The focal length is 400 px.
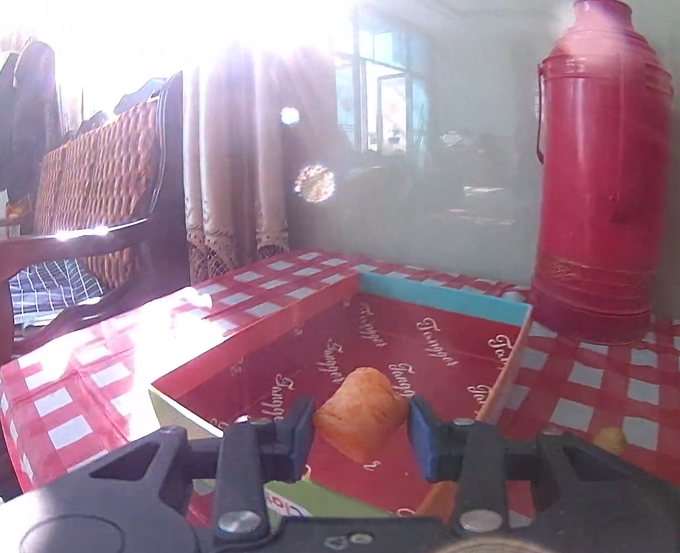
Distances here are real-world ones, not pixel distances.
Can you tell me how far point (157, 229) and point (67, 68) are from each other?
1422mm

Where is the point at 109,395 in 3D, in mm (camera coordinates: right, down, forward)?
(-192, 94, 289)

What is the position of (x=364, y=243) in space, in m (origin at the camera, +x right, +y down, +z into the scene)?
(0.041, -0.056, 0.687)

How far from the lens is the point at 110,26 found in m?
1.37

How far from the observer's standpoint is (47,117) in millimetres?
1570

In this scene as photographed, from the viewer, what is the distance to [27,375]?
12.25 inches

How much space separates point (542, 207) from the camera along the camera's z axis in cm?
39.5

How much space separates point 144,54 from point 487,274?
1.40 m

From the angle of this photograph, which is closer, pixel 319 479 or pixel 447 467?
pixel 447 467

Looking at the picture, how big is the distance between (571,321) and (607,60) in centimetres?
25.6

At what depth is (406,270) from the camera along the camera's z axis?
0.57 meters

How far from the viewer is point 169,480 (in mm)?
67

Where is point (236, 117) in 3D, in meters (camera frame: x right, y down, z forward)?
(-0.184, -0.282, 0.672)

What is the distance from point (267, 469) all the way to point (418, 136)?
0.57 metres

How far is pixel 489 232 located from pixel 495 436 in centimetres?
50.3

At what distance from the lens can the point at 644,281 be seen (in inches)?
12.71

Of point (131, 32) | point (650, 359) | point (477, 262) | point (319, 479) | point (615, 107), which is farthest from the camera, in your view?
point (131, 32)

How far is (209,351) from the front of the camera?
0.802ft

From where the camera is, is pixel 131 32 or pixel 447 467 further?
pixel 131 32

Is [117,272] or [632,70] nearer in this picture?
[632,70]

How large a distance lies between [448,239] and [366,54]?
0.33m

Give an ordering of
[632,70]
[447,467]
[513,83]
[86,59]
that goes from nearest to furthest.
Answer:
1. [447,467]
2. [632,70]
3. [513,83]
4. [86,59]

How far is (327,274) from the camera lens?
1.857 ft
